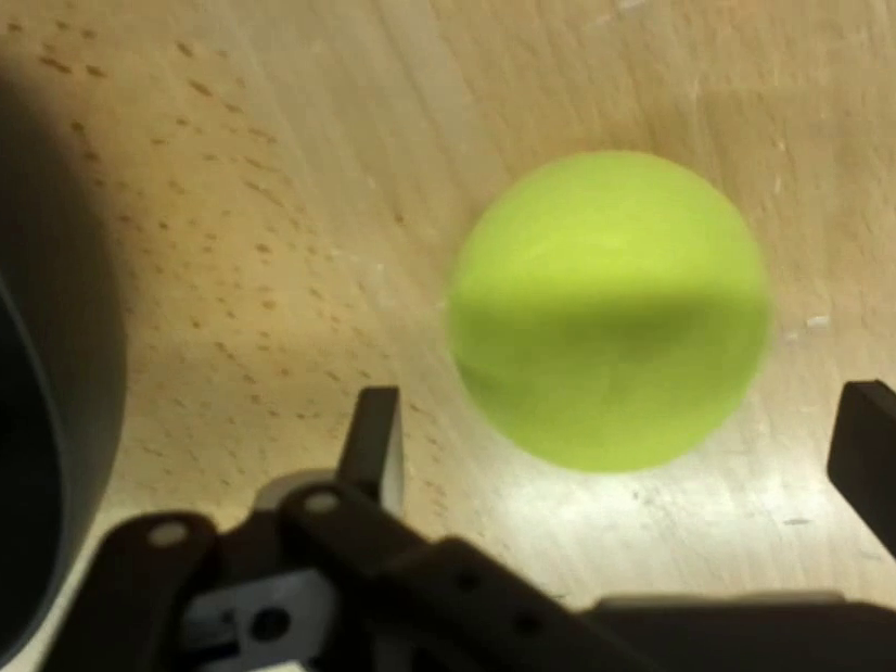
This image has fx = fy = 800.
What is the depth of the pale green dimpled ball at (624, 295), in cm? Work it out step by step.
True size: about 5.8 cm
Edge pixels: (495, 425), (724, 196)
Apparent size = sqrt((724 - 495)^2 + (425 - 196)^2) = 324 px
Distance = focal length * true size / apparent size = 800 * 5.8 / 324 = 14.3 cm
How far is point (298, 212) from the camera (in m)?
0.178
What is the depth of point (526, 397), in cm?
14.2
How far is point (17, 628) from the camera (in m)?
0.153
